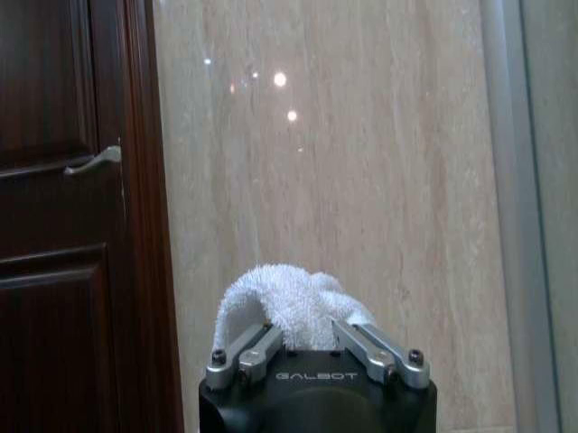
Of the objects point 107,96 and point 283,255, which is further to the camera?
point 107,96

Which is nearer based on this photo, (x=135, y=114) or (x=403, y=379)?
(x=403, y=379)

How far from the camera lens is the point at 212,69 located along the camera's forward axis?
1.537 feet

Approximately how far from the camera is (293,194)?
0.454 meters

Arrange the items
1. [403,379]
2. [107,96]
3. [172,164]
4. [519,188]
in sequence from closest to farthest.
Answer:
1. [403,379]
2. [519,188]
3. [172,164]
4. [107,96]

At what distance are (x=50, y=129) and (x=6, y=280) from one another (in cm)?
25.2

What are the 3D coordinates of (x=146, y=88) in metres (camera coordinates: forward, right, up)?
(0.461, -0.232, 0.156)

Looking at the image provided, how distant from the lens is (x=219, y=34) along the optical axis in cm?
46.8

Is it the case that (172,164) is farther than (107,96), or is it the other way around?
(107,96)

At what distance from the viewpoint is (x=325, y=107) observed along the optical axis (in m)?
0.450

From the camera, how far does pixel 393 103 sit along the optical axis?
1.442 feet

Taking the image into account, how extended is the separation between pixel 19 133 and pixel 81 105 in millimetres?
143

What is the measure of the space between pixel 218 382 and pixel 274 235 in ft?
1.116

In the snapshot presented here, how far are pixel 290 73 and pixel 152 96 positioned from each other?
0.219 m

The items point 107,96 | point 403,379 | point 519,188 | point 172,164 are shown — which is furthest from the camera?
point 107,96

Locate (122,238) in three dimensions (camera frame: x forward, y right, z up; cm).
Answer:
(58.2, -34.2, -2.7)

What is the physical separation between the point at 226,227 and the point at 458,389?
39.2 centimetres

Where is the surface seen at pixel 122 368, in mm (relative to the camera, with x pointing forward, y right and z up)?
(582, -343, -223)

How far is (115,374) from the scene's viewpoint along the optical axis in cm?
58.3

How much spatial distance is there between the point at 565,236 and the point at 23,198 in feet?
3.036

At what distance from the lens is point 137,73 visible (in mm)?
465

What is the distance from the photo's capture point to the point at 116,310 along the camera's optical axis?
0.582m

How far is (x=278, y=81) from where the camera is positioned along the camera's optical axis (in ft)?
1.501
